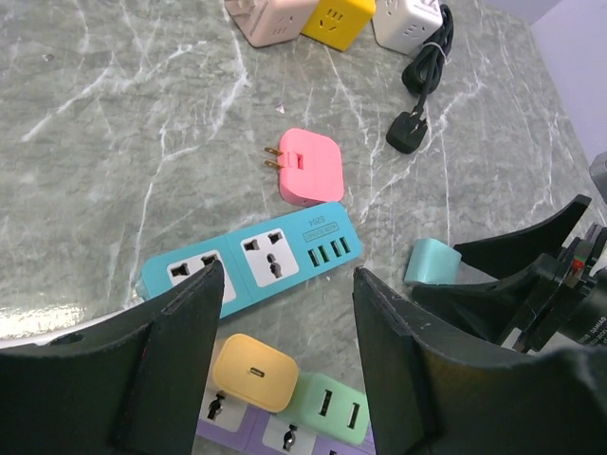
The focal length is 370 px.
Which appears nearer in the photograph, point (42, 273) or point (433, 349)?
point (433, 349)

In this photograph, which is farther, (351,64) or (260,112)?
(351,64)

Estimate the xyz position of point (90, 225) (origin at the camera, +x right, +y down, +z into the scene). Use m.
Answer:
(-0.133, -0.003, 0.232)

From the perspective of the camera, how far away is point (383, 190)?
0.369m

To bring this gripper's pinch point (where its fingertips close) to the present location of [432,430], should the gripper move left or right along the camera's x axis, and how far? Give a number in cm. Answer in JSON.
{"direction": "right", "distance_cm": 2.9}

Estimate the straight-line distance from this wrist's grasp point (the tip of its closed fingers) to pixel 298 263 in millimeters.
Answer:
111

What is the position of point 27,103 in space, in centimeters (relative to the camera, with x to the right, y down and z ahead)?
(-17.7, -8.2, 23.7)

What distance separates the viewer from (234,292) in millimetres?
231

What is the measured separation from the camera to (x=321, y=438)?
22.7cm

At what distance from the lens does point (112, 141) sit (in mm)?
256

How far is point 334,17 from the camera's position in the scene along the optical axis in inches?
14.43

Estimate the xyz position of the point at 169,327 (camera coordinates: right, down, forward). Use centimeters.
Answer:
(-3.3, 2.4, 9.2)

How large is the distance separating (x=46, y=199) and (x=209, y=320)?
0.164 meters

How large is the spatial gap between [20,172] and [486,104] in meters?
0.551

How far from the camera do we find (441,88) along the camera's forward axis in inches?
19.07

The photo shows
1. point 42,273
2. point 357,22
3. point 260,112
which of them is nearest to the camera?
point 42,273

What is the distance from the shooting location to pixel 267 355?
18.5cm

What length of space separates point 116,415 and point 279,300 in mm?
211

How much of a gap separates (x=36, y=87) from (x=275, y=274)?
201 mm

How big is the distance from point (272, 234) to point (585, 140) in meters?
0.683

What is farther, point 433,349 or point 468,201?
point 468,201

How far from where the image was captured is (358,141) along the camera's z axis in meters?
0.375

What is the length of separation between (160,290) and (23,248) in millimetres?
83

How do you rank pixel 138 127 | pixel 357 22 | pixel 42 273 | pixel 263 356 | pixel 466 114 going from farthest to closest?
pixel 466 114 → pixel 357 22 → pixel 138 127 → pixel 42 273 → pixel 263 356

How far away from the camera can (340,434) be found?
18.6 cm

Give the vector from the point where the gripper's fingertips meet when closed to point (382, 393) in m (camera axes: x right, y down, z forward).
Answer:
(0.027, 0.026, -0.051)

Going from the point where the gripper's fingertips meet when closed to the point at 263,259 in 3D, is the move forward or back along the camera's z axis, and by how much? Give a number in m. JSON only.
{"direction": "forward", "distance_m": 0.098}
